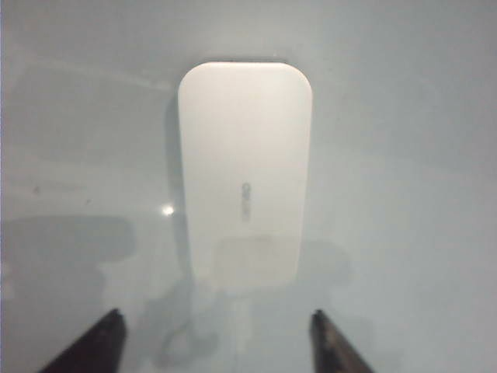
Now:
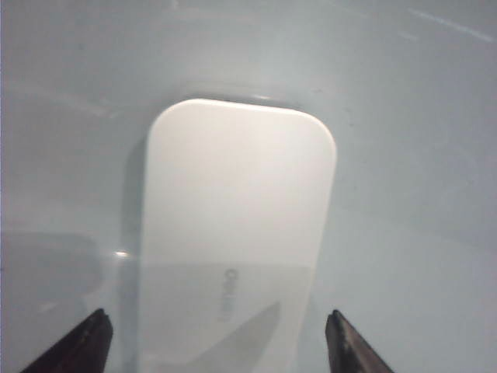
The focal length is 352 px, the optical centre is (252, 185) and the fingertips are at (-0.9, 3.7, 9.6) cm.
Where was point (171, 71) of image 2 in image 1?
[189, 43]
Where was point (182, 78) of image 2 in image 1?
[197, 46]
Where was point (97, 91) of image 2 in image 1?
[138, 67]
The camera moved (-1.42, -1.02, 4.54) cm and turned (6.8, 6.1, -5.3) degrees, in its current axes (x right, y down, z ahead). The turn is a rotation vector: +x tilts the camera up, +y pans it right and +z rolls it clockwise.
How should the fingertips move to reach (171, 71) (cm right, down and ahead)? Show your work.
Same point in image 1: (189, 43)
Lens distortion: small
Without the rotation = (189, 43) rotated by (-6.8, -6.1, 5.3) degrees = (164, 80)
Shift in y = 80 − 71 = 9 px, too small to triangulate
Depth ≈ 12.7 cm
Right of the camera = (x − centre x) × depth / focal length = (171 − 252) × 12.7 / 352 = -2.9 cm
Down from the camera = (y − centre y) × depth / focal length = (71 − 185) × 12.7 / 352 = -4.1 cm
Offset = (right, down, depth) − fingertips = (-2.9, -4.1, 12.7) − (-0.9, 3.7, 9.6) = (-2.0, -7.8, 3.1) cm
Between the fingers? no
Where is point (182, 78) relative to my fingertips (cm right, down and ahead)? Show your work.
Same point in image 1: (197, 46)
Lens distortion: small
Without the rotation = (197, 46) rotated by (-6.8, -6.1, 5.3) degrees = (172, 84)
Shift in x = 172 − 182 = -10 px
Pixels from centre = 172 − 252 = -80 px
Depth = (focal length × move right − pixels from centre × move ahead) / shift = (352 × (-1.42) − (-80) × 4.54) / (-10) = (-499.84 − (-363.2)) / (-10) = -136.64 / (-10) = 13.7 cm
Right of the camera = (x − centre x) × depth / focal length = (182 − 252) × 13.7 / 352 = -2.7 cm
Down from the camera = (y − centre y) × depth / focal length = (78 − 185) × 13.7 / 352 = -4.2 cm
Offset = (right, down, depth) − fingertips = (-2.7, -4.2, 13.7) − (-0.9, 3.7, 9.6) = (-1.8, -7.9, 4.1) cm
Between the fingers? no
